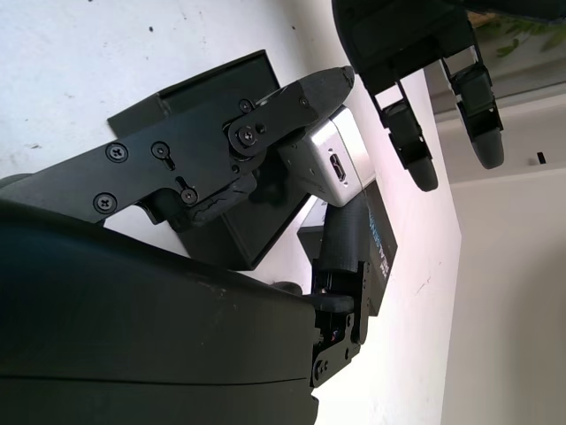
> Does the spot at (390, 294) appear deeper in the image than the spot at (374, 391)? Yes or no?
Yes
> Given the spot at (360, 33) and the spot at (482, 397), return the one closer to the camera.
The spot at (360, 33)
> The spot at (360, 33) to the spot at (390, 294), how far?
11.5 inches
> Work out how far the spot at (244, 23) is from the camera's viewpoint.
9.5 inches
> the spot at (308, 266) further from lens than the spot at (362, 29)
Yes or no?
Yes
> Estimate the distance that separates the spot at (482, 397) and the spot at (308, 266).
22.4 inches
